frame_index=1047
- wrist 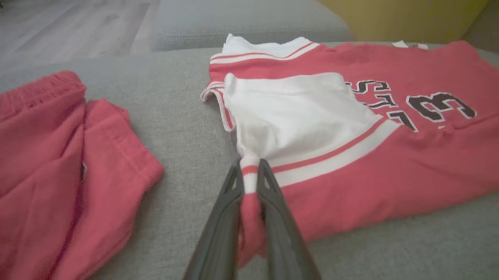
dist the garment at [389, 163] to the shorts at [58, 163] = 0.207 metres
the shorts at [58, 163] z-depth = 0.101 metres
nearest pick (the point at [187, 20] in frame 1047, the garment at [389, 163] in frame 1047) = The garment at [389, 163] in frame 1047
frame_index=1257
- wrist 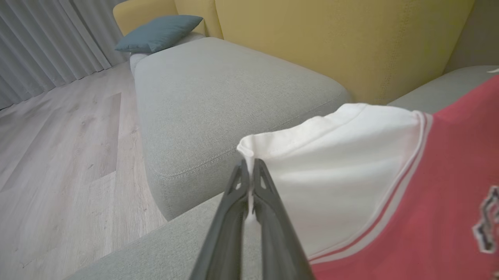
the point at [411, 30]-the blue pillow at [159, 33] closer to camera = The point at [411, 30]
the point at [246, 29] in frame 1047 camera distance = 0.446 metres
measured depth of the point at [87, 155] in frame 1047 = 0.119 metres
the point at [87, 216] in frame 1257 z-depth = 0.760 metres
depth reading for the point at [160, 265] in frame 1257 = 0.218 metres
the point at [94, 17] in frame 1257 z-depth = 2.386 metres
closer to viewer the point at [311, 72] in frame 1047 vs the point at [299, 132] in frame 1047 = The point at [299, 132] in frame 1047
